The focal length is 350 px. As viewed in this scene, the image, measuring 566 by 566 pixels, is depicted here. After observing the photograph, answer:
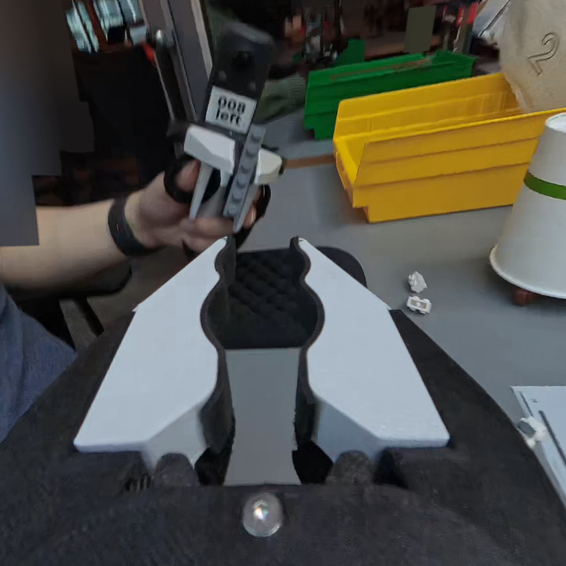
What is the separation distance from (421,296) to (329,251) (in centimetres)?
9.5

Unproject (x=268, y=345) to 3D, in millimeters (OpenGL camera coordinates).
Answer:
(-12, -48, -278)

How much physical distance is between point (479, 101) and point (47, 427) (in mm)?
619

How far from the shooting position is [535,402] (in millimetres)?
220

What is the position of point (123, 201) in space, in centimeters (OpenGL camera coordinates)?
(-15.6, 8.1, -33.1)

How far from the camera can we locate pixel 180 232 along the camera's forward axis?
0.296m

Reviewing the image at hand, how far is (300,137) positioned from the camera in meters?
0.751

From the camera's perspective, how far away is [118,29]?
3739mm

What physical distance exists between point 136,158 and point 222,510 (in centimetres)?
119.5

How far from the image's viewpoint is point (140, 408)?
0.227ft

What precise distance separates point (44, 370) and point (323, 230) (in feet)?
1.029

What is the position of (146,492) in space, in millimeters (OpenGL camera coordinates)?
(-21, -31, -53)

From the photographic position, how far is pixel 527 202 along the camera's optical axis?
0.847 ft

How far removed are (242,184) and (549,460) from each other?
8.48 inches

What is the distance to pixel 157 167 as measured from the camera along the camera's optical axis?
111.2 cm

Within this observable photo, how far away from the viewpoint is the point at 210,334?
89mm

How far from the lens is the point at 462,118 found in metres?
0.516
